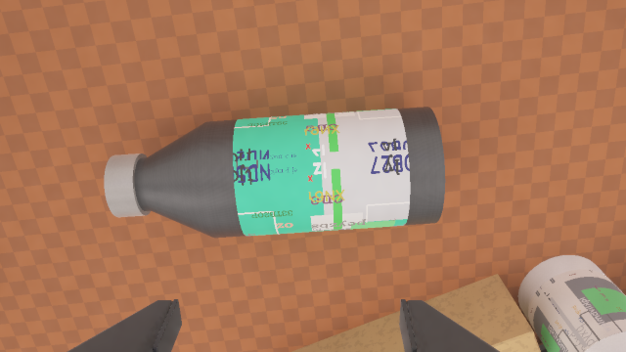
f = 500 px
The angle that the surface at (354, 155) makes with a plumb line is 55°.
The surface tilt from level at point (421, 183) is 7°.
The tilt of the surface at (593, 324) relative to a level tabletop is 90°.
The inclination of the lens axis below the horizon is 66°.
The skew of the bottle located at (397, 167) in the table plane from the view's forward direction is 89°.
